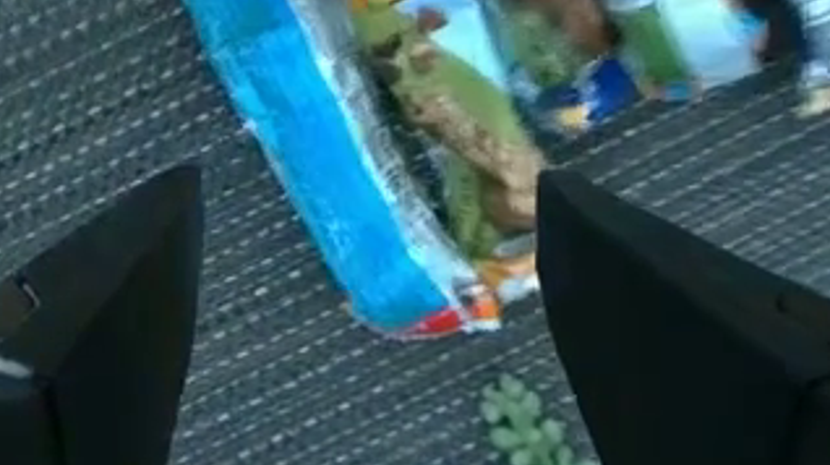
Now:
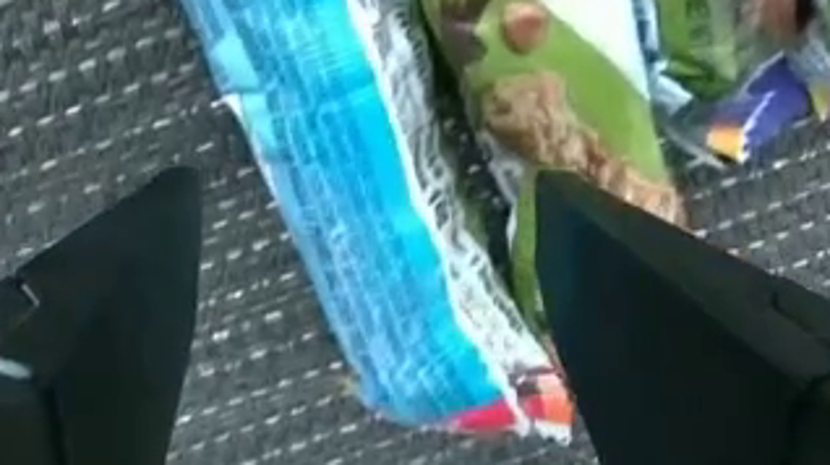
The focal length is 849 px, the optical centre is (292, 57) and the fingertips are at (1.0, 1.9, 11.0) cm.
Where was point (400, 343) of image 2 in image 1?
[379, 279]
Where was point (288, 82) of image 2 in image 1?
[284, 108]
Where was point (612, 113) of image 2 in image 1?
[485, 105]
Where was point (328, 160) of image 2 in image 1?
[312, 154]
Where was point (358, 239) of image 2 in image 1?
[338, 204]
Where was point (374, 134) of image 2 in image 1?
[338, 135]
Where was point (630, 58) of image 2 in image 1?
[492, 70]
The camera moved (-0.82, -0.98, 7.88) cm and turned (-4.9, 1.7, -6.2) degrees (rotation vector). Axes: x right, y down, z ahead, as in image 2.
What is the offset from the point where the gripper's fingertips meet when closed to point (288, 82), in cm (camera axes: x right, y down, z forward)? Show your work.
Same point in image 1: (284, 108)
Lens distortion: small
Without the rotation = (284, 108) rotated by (4.9, -1.7, 6.2) degrees = (257, 33)
Shift in y = 33 − 82 = -49 px
Pixels from centre = 33 − 57 = -24 px
Depth = (focal length × move down − pixels from centre × move ahead) / shift = (849 × (-0.98) − (-24) × 7.88) / (-49) = (-832.02 − (-189.12)) / (-49) = -642.9 / (-49) = 13.1 cm
Right of the camera = (x − centre x) × depth / focal length = (288 − 292) × 13.1 / 849 = -0.1 cm
Down from the camera = (y − centre y) × depth / focal length = (82 − 57) × 13.1 / 849 = 0.4 cm
Offset = (right, down, depth) − fingertips = (-0.1, 0.4, 13.1) − (1.0, 1.9, 11.0) = (-1.1, -1.5, 2.1) cm
Between the fingers? no
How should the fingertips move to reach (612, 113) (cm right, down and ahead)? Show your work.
Same point in image 1: (485, 105)
Lens distortion: small
Without the rotation = (485, 105) rotated by (4.9, -1.7, 6.2) degrees = (456, 51)
Shift in x = 456 − 612 = -156 px
Pixels from centre = 456 − 292 = 164 px
Depth = (focal length × move right − pixels from centre × move ahead) / shift = (849 × (-0.82) − 164 × 7.88) / (-156) = (-696.18 − 1292.32) / (-156) = -1988.5 / (-156) = 12.7 cm
Right of the camera = (x − centre x) × depth / focal length = (612 − 292) × 12.7 / 849 = 4.8 cm
Down from the camera = (y − centre y) × depth / focal length = (113 − 57) × 12.7 / 849 = 0.8 cm
Offset = (right, down, depth) − fingertips = (4.8, 0.8, 12.7) − (1.0, 1.9, 11.0) = (3.8, -1.1, 1.7) cm
Between the fingers? no
